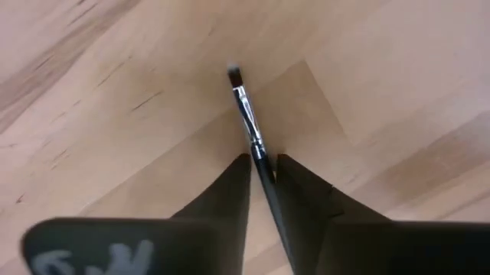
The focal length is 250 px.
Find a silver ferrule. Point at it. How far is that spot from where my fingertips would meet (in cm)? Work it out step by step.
Where the fingertips would meet: pixel (267, 180), depth ≈ 10.9 cm
Silver ferrule: pixel (257, 146), depth ≈ 9.4 cm
Ahead = object depth - fingertip depth = 9.4 - 10.9 = -1.5 cm
Right of the fingertips ≈ -0.5 cm
Down from the fingertips ≈ -1.6 cm
Straight-line distance = √(ahead² + right² + down²) = √((-1.5)² + (-0.5)² + (-1.6)²) = 2.2 cm
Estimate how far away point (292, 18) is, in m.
0.077
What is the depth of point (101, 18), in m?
0.074
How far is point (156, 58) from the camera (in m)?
0.080
